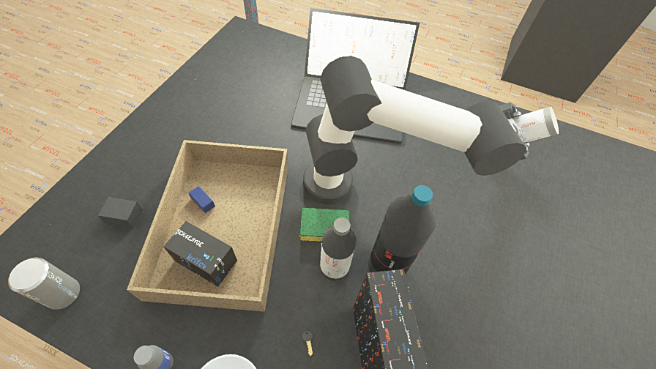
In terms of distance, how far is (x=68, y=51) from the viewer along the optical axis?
7.567 feet

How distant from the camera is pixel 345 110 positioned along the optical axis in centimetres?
66.3

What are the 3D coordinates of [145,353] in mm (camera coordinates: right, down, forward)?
(-312, 289, 624)

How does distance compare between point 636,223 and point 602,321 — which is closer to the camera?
point 602,321

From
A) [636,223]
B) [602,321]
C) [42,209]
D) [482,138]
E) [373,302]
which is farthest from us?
[636,223]

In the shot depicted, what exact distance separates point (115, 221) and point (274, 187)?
372mm

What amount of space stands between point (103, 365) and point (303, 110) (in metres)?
0.768

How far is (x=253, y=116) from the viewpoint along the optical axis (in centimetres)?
107.3

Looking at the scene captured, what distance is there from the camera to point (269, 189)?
36.69 inches

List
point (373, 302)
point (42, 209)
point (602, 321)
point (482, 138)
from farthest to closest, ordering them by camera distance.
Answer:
1. point (42, 209)
2. point (602, 321)
3. point (482, 138)
4. point (373, 302)

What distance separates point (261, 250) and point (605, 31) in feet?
7.067

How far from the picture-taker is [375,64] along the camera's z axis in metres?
1.124

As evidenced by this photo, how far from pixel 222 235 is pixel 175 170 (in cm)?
19.2

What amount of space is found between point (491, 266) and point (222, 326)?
61.2cm

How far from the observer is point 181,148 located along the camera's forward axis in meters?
0.902

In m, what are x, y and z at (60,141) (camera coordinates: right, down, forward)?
(-1.399, -0.224, 1.911)

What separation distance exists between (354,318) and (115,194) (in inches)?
25.69

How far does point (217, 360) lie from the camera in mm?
686

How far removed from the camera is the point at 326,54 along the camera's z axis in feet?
3.698

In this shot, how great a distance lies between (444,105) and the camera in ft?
2.248

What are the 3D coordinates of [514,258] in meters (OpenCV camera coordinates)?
(0.441, 0.174, 0.864)

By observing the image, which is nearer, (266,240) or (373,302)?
(373,302)

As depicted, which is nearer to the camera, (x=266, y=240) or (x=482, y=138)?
(x=482, y=138)
